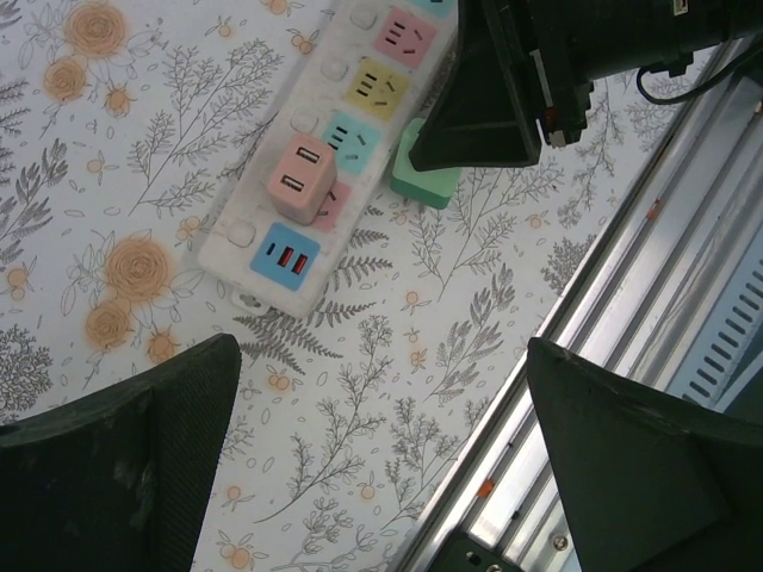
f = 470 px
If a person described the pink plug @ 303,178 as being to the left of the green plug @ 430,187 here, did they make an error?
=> no
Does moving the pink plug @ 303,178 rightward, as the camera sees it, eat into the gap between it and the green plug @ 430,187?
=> yes
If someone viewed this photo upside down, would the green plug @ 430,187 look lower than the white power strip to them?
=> no
